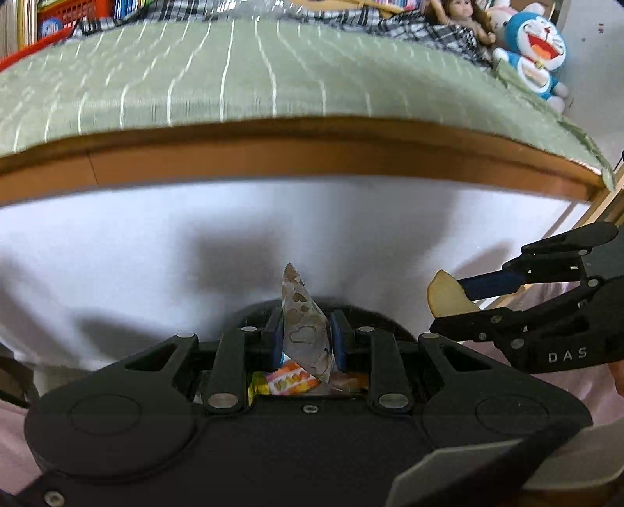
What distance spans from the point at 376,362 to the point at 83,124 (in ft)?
0.629

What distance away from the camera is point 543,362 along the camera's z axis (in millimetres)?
89

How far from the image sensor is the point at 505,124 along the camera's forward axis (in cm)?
20.6

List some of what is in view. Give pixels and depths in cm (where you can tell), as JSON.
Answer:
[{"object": "blue plush toy", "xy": [534, 50]}, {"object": "checked blanket", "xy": [410, 23], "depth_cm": 56.2}, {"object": "bed", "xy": [273, 156], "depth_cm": 20.0}, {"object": "green striped cover", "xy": [234, 70], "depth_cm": 16.5}, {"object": "crumpled wrapper", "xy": [305, 332], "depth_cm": 13.8}, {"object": "doll", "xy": [463, 15]}]

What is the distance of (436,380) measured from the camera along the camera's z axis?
0.068 metres

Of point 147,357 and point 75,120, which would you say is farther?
point 75,120

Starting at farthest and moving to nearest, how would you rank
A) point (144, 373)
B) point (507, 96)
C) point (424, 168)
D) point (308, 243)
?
point (507, 96) > point (308, 243) > point (424, 168) > point (144, 373)

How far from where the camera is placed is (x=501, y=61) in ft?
1.418

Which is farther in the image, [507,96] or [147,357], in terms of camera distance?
[507,96]

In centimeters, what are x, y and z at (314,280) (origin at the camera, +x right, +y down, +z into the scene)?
(0.6, 4.4, 36.9)

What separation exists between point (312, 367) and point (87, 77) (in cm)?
27.0

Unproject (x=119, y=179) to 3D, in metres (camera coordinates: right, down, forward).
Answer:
(-0.146, -0.051, 0.186)

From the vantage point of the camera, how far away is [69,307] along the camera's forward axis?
315 mm

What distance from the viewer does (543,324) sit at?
0.335 feet

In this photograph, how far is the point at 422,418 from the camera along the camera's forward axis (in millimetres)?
52

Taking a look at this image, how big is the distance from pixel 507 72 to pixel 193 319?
0.750 m

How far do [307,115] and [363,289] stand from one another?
0.987ft

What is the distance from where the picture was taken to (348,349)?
9.8 cm
